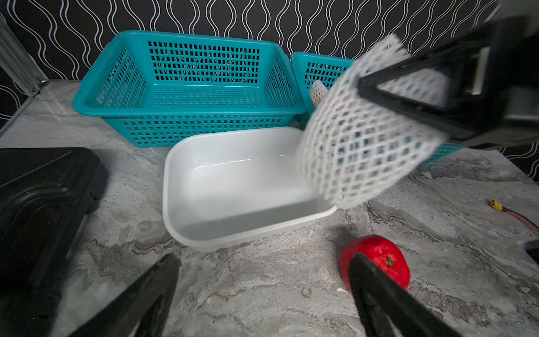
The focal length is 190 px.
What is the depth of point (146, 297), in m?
0.072
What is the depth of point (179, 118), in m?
0.289
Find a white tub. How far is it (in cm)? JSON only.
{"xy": [238, 195], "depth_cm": 31.6}
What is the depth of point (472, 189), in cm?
41.0
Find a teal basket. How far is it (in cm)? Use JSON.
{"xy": [171, 87], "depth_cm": 46.7}
